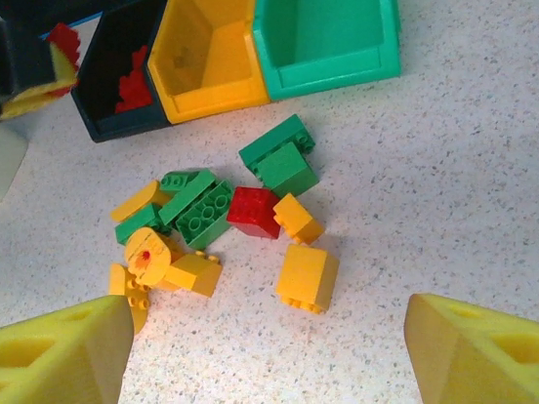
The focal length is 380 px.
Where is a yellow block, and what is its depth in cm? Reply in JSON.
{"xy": [307, 277], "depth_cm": 27.1}
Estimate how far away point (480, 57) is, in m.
0.32
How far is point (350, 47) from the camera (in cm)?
39.1
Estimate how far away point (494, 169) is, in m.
0.28
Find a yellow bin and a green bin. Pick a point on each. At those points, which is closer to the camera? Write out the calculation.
Yellow bin: at (217, 97), depth ≈ 38.9 cm
Green bin: at (329, 67), depth ≈ 33.8 cm
Depths: 33.8 < 38.9
Answer: green bin
